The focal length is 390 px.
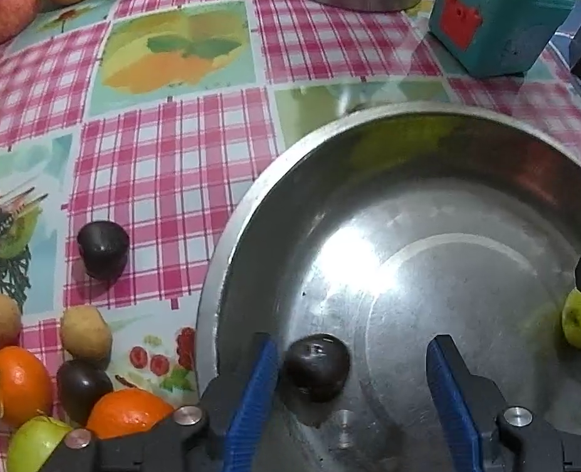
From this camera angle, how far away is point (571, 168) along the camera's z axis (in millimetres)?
169

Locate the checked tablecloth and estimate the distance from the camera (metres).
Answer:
[166, 150], 0.206 metres

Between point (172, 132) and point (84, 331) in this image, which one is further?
point (172, 132)

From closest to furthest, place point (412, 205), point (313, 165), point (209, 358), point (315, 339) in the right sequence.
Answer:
1. point (209, 358)
2. point (315, 339)
3. point (313, 165)
4. point (412, 205)

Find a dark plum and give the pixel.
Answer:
[316, 366]

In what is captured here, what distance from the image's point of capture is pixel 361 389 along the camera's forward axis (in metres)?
0.15

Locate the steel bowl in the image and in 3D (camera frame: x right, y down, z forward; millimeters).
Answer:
[467, 150], at (93, -46, 186)

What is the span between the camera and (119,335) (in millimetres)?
162

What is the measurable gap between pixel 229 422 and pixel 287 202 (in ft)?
0.34

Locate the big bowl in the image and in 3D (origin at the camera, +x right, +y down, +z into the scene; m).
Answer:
(467,188), at (0.095, -0.026, 0.192)

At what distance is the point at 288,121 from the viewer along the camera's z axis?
215 mm

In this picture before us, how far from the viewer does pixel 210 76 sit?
9.13 inches

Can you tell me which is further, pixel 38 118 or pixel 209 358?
pixel 38 118

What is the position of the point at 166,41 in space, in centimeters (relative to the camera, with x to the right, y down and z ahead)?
(-9.7, -14.3, 25.0)

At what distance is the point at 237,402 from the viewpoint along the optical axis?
8.2cm

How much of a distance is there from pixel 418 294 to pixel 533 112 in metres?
0.17

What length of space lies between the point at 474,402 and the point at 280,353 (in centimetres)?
9.4

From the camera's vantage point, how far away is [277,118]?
21.7 centimetres

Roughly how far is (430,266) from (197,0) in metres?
0.28

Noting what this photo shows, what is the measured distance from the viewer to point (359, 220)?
7.26 inches

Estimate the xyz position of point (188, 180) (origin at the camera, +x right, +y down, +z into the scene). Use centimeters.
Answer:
(-5.4, -2.9, 19.7)
